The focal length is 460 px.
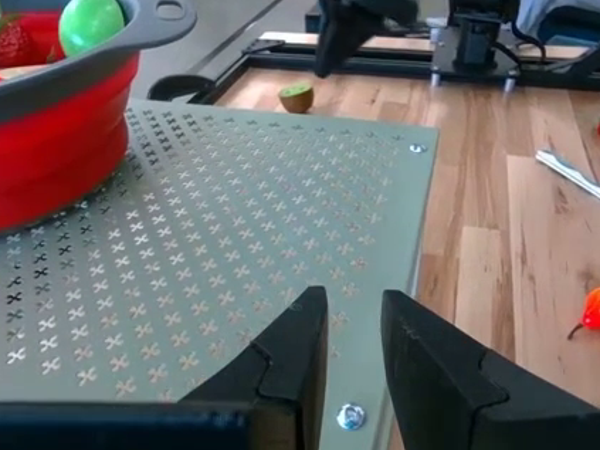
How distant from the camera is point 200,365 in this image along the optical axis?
0.535 ft

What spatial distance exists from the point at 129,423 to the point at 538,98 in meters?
0.731

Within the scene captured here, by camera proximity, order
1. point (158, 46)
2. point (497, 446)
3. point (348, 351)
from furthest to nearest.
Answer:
point (158, 46) > point (348, 351) > point (497, 446)

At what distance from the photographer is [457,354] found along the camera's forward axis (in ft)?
0.235

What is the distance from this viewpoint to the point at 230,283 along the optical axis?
0.194 m

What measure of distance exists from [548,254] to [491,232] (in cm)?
5.3

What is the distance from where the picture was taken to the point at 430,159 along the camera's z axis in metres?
0.259

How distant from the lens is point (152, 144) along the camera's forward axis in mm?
292

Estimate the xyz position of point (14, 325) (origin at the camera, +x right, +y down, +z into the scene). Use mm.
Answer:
(-113, 40, 181)

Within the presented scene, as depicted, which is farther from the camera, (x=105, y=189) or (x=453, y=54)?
(x=453, y=54)

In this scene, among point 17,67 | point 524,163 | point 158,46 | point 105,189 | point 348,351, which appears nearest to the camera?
point 348,351

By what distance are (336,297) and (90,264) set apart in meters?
0.112

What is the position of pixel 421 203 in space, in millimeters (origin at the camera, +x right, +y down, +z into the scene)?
(61, -11, 229)

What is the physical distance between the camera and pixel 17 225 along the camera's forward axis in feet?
0.720

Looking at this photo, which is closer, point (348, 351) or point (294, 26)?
point (348, 351)

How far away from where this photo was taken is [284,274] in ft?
0.645

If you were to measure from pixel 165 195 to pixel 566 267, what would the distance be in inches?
13.42

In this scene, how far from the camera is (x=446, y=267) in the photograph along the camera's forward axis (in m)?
0.403

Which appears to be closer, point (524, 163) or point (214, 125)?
point (214, 125)

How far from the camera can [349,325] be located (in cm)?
17.3

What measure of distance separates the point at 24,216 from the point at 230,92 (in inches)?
21.17

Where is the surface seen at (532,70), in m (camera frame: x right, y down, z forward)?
(0.341, -0.227, 0.666)

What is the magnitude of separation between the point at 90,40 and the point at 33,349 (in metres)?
0.179
